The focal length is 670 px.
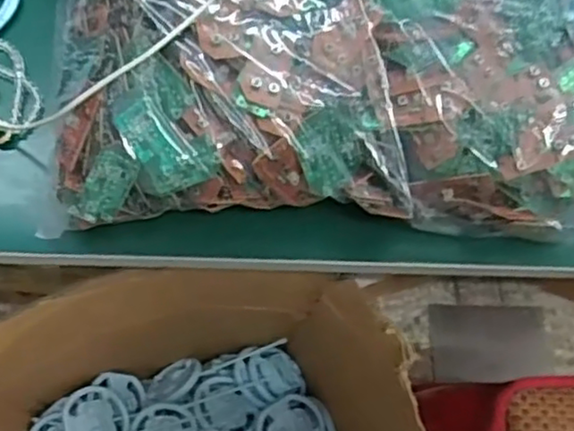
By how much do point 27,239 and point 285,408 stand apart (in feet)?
1.92

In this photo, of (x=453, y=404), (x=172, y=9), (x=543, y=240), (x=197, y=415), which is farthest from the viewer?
(x=197, y=415)

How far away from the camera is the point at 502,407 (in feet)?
2.50

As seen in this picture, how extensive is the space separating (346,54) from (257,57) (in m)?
0.06

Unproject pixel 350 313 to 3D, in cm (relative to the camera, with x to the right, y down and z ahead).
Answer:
(6.5, 10.6, 71.8)

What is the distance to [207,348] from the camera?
110.2 cm

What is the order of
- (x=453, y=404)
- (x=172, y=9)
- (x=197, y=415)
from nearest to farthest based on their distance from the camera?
1. (x=172, y=9)
2. (x=453, y=404)
3. (x=197, y=415)

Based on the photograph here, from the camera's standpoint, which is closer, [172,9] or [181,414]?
[172,9]

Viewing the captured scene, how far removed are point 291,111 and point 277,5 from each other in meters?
0.07

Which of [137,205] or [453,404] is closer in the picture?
[137,205]

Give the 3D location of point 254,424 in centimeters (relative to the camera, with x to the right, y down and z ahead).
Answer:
(-5.0, 31.5, 97.8)

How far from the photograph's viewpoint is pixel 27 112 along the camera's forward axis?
540 millimetres

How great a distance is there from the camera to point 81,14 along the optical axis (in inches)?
19.29

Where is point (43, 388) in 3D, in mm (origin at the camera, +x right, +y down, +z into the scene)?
(-381, 270, 990)

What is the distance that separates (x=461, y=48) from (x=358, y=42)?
0.320 ft

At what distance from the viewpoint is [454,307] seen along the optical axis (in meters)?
1.34

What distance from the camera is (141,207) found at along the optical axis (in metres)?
0.48

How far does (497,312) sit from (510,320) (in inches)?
1.06

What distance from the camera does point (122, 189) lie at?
47.0cm

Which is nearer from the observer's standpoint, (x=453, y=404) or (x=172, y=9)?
(x=172, y=9)

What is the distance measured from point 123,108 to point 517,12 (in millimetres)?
306

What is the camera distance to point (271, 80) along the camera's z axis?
466mm

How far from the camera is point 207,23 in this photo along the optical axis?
459 mm
